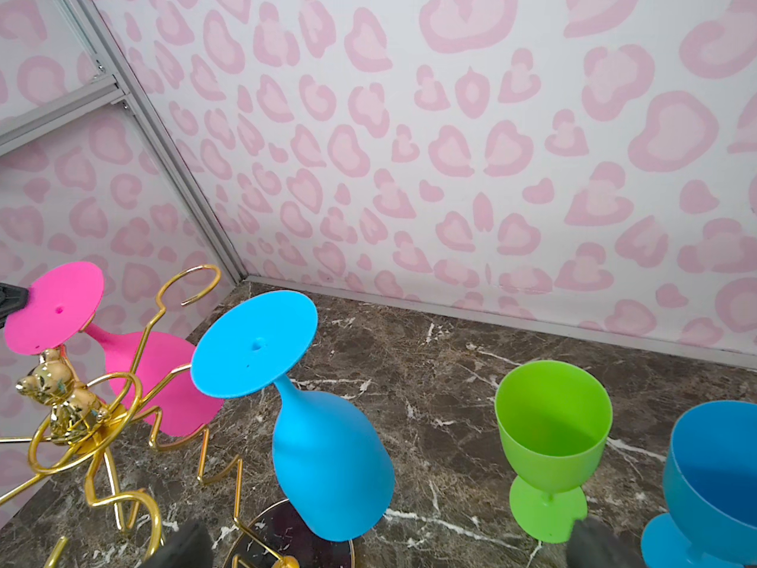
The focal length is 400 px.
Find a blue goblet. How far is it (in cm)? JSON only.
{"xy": [328, 453], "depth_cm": 26.5}
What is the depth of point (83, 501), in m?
0.577
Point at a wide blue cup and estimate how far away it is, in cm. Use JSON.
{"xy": [754, 480], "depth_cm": 28.2}
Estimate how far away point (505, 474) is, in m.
0.445
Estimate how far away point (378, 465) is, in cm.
29.7
